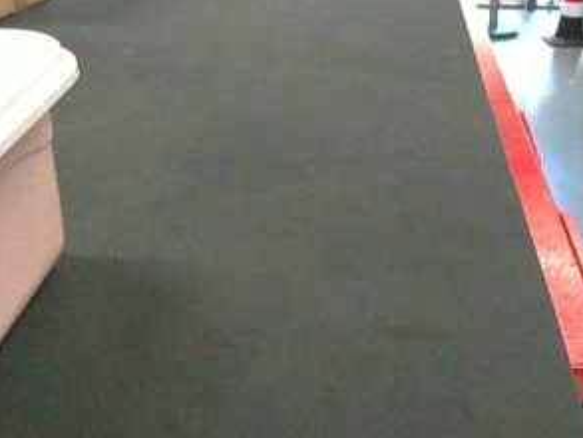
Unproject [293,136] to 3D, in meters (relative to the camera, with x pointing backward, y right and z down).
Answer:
(-0.857, 0.003, -0.086)

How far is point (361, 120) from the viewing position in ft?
2.92

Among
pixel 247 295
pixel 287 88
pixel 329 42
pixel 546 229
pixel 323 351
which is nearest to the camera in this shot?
pixel 323 351

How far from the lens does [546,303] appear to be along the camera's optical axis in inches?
21.02

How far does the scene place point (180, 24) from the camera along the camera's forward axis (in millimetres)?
1321

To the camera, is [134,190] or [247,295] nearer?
[247,295]

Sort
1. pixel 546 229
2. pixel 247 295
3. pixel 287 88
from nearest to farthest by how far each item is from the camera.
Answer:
pixel 247 295
pixel 546 229
pixel 287 88

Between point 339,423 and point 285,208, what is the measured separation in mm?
290

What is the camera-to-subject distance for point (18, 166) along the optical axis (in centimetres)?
50.6

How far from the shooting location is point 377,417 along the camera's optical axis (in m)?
0.44

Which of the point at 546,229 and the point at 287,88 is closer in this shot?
the point at 546,229

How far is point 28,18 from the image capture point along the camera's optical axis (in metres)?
1.37

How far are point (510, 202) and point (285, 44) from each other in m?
0.59

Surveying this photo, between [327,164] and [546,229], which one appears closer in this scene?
[546,229]

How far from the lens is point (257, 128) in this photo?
2.886 feet

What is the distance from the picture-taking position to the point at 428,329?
0.51m

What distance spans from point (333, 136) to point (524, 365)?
432 mm

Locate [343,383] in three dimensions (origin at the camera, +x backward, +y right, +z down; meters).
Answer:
(-0.465, 0.031, 0.098)

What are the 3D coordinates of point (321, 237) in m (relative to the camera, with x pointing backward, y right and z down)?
(-0.640, 0.024, 0.016)

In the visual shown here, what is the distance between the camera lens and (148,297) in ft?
1.84

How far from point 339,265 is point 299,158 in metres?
0.23

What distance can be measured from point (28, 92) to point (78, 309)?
15.4 cm

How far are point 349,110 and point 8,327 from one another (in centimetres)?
51.7
